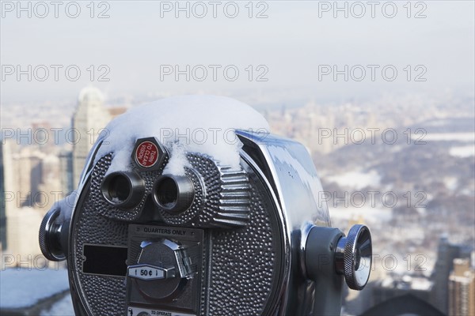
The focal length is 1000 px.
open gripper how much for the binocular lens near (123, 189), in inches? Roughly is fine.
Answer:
2 inches
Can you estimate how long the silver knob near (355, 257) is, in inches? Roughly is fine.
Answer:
3 inches
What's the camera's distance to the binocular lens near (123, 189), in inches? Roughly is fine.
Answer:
44 inches
